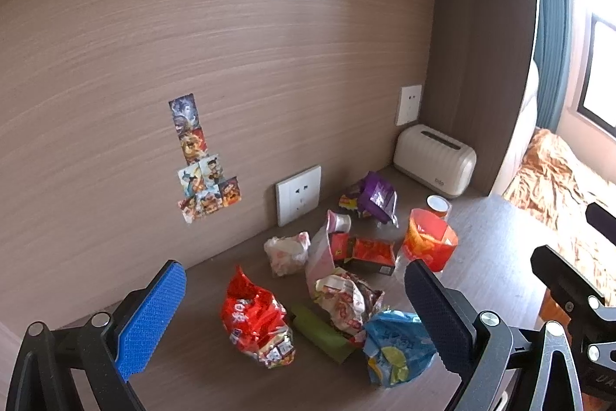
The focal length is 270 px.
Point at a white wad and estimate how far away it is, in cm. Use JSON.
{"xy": [288, 252], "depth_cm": 35.0}
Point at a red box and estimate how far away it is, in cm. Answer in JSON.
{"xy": [364, 254], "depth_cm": 34.7}
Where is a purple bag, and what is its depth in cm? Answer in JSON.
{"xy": [375, 197], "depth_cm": 41.8}
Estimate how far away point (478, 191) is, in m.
0.50
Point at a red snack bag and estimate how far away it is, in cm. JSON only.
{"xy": [260, 320], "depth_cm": 26.5}
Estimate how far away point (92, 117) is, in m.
0.20
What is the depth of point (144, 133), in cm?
24.4
